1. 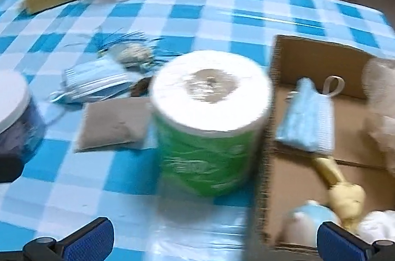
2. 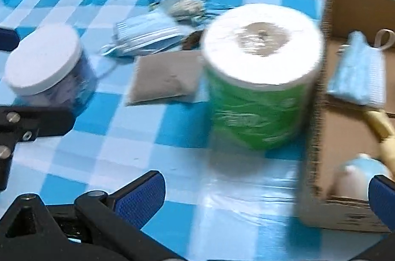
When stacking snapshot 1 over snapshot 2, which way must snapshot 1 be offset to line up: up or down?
up
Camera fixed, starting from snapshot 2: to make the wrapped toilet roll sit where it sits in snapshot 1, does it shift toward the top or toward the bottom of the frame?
toward the bottom
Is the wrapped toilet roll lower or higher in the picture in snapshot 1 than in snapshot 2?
lower
